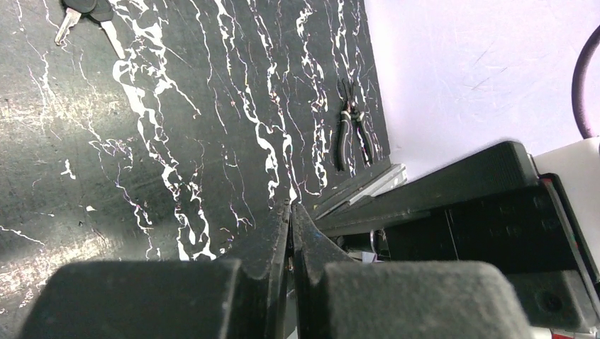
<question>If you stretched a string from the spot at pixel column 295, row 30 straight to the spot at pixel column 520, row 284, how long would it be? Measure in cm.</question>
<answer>43.3 centimetres.</answer>
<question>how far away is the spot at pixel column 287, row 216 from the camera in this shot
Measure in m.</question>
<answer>0.127 metres.</answer>
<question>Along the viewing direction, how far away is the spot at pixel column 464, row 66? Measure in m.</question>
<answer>0.592 metres.</answer>
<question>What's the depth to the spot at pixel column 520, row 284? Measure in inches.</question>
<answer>5.0 inches.</answer>
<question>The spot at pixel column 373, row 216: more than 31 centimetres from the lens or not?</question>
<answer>No.</answer>
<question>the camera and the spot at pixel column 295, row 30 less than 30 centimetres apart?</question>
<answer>No.</answer>
